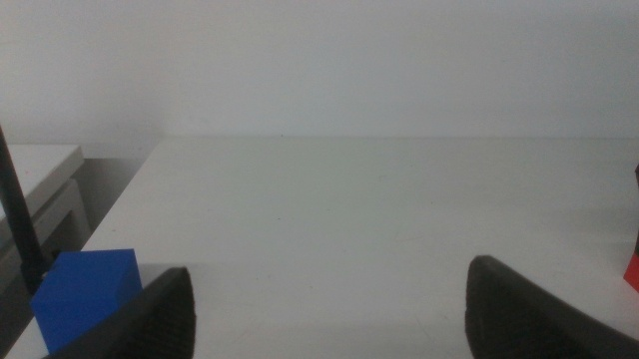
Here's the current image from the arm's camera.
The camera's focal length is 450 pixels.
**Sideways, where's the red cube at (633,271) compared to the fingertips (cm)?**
25.6 cm to the right, approximately.

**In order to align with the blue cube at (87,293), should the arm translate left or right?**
Going by the photo, left.

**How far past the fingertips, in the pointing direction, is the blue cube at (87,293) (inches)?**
Close to 5.9 in.

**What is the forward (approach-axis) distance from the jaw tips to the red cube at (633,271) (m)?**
Close to 0.221 m.

